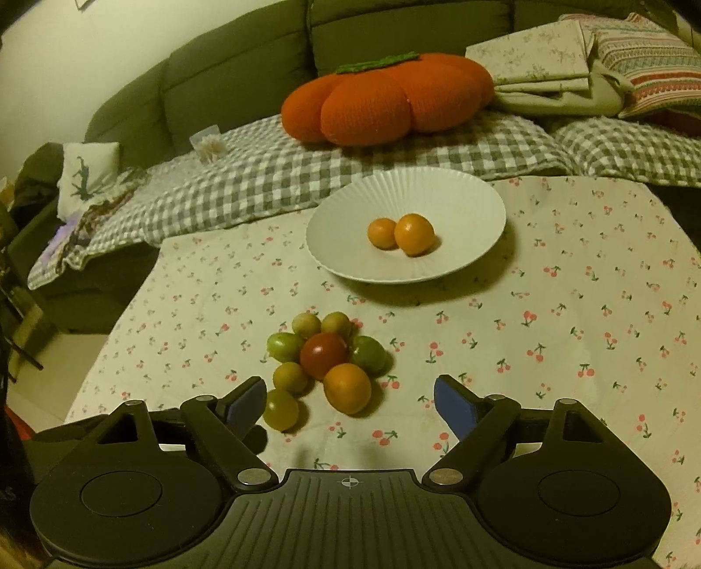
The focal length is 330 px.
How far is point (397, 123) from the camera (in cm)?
38.8
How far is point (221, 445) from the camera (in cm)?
6.8
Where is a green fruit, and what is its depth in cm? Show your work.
Location: (283, 344)
Edges: (279, 361), (288, 332)
Span in the image = √((288 - 279)² + (361 - 332)²) = 30 px
Real span ≈ 2.6 cm
Distance = focal length × real span / span in the image = 330 × 2.6 / 30 = 28.6 cm
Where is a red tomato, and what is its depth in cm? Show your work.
Location: (324, 350)
Edges: (303, 368), (342, 339)
Span in the image = √((342 - 303)² + (368 - 339)²) = 49 px
Real span ≈ 3.9 cm
Distance = focal length × real span / span in the image = 330 × 3.9 / 49 = 26.3 cm
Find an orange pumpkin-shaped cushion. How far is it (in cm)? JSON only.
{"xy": [371, 103], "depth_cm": 37.7}
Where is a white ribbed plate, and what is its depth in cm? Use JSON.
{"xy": [463, 208], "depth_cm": 34.2}
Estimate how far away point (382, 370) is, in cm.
25.5
